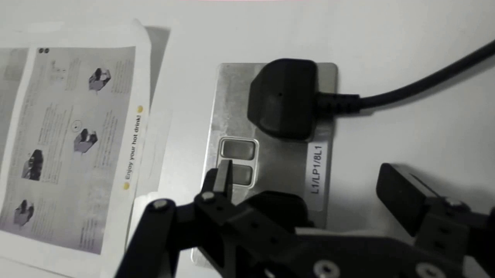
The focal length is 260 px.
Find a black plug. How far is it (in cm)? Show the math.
Pixel: (287, 103)
Edge pixels: (274, 136), (317, 80)
Size in pixels = √((317 − 274)² + (136 − 80)²) = 71 px
Real size ≈ 4.3 cm
Distance = focal length × real size ÷ size in pixels = 260 × 4.3 ÷ 71 = 15.7 cm
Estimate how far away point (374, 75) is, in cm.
17.4
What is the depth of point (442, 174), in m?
0.153
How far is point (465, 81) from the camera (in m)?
0.158
